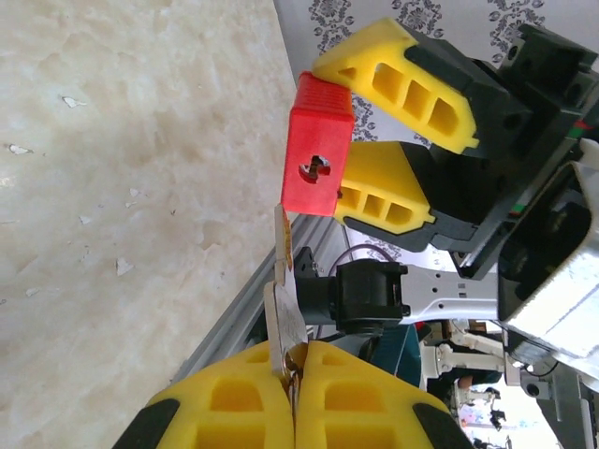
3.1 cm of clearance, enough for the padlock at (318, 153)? Yes
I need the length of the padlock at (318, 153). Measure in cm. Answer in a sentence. The overall length of the padlock at (318, 153) works out to 4.8 cm.
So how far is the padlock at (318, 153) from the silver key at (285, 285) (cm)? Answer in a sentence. The 3D distance between the padlock at (318, 153) and the silver key at (285, 285) comes to 5.1 cm.
